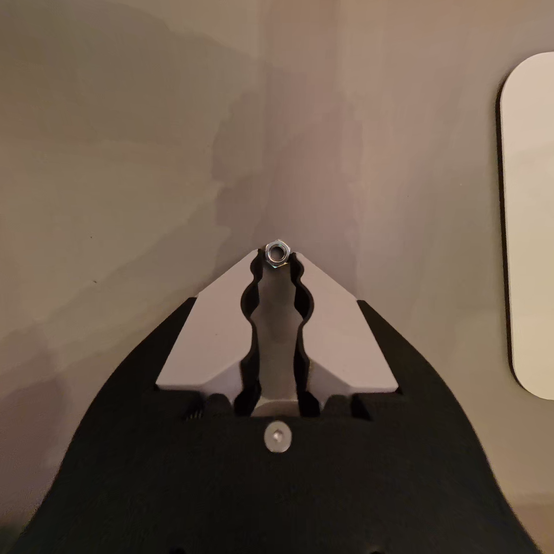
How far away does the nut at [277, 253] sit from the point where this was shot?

The depth of the nut at [277, 253] is 15.2 cm.

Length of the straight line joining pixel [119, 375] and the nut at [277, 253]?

Pixel [119, 375] and the nut at [277, 253] sit about 10.6 cm from each other.

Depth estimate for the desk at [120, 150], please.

The desk at [120, 150] is at a depth of 14.9 cm.

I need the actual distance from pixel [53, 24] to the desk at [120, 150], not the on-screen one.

Measured point to point, pixel [53, 24] and the desk at [120, 150] are 8.4 cm apart.

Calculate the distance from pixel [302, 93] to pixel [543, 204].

Measured in 3D, the distance from pixel [302, 93] to pixel [543, 204] is 17.4 cm.

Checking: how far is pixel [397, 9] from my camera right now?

Pixel [397, 9] has a depth from the camera of 14.8 cm.

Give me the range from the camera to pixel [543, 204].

The distance between the lens and pixel [543, 204] is 15.3 cm.

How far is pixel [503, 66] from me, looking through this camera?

By my estimate, pixel [503, 66] is 15.1 cm from the camera.

